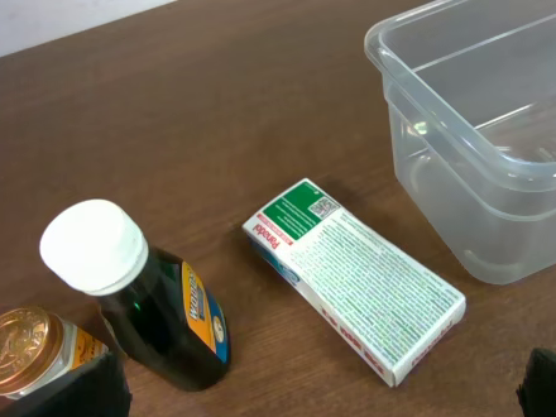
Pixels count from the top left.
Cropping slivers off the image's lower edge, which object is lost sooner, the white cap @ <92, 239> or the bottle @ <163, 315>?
the bottle

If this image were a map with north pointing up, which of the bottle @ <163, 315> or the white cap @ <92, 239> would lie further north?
the white cap

